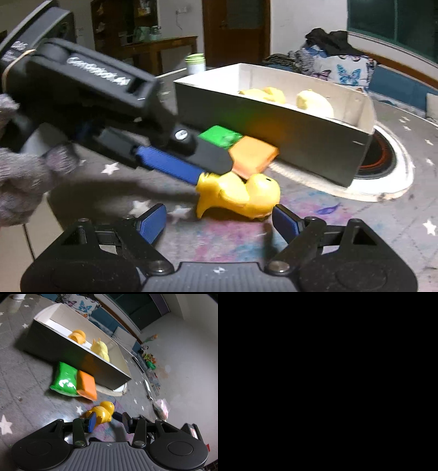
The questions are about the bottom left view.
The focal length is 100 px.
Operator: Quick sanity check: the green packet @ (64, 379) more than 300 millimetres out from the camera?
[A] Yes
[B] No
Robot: B
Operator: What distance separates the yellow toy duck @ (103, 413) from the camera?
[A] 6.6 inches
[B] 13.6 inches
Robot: A
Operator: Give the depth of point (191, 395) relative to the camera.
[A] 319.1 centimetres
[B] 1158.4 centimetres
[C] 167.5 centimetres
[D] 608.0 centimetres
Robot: C
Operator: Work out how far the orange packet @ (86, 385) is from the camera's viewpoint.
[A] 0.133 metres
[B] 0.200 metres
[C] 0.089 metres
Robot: B
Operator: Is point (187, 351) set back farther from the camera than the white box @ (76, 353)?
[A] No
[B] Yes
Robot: B
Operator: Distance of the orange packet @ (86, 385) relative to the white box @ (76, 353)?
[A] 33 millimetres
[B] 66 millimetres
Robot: B
